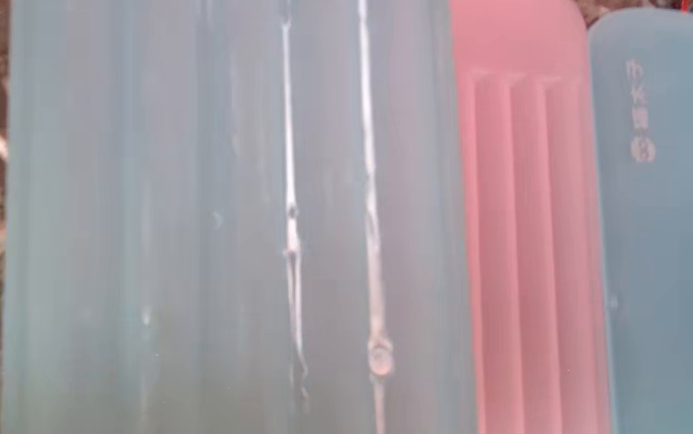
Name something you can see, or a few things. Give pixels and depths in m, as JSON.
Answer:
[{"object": "pencil case", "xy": [244, 277], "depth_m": 0.081}, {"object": "pink case", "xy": [529, 316], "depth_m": 0.190}]

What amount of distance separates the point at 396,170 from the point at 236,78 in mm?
30

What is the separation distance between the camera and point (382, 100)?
93mm

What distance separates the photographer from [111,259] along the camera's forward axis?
0.251 ft

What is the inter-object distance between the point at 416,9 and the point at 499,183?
0.11 metres

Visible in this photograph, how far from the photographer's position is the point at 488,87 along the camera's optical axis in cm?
21.2

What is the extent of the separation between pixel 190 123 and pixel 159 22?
0.02 meters

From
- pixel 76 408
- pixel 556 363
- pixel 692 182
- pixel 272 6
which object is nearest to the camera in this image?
pixel 76 408

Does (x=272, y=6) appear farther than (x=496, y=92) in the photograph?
No

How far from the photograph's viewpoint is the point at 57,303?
7.4 centimetres

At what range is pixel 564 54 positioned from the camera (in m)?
0.23

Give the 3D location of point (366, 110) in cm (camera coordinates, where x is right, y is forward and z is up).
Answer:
(0.2, 9.1, 1.6)

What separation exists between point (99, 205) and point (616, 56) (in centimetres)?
21.7

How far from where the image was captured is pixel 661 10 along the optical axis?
0.25 m

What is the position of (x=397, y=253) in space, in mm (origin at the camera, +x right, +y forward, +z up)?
(8, 88, -6)

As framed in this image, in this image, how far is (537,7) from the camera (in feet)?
0.74

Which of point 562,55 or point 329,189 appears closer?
point 329,189

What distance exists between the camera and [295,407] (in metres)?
0.08
